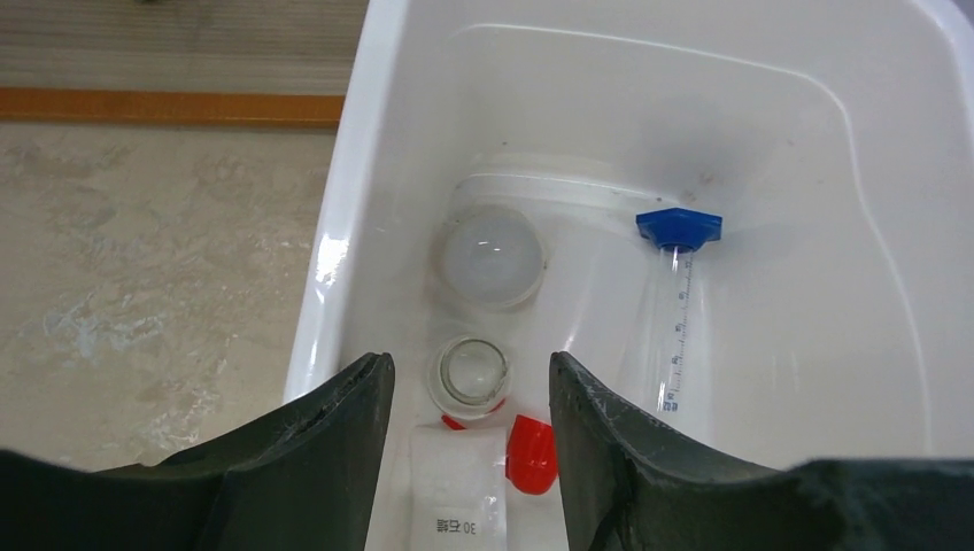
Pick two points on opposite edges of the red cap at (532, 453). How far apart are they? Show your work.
Actual span: about 3.9 cm
Edge pixels: (532, 419), (532, 494)
Apparent span = 494 - 419 = 75 px
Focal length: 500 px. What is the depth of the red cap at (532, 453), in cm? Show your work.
Depth = focal length * actual span / apparent span = 500 * 3.9 / 75 = 26.0 cm
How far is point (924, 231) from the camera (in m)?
0.192
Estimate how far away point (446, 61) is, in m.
0.227
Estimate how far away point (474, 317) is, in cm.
31.2
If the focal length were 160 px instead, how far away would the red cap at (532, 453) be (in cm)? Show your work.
Depth = focal length * actual span / apparent span = 160 * 3.9 / 75 = 8.3 cm
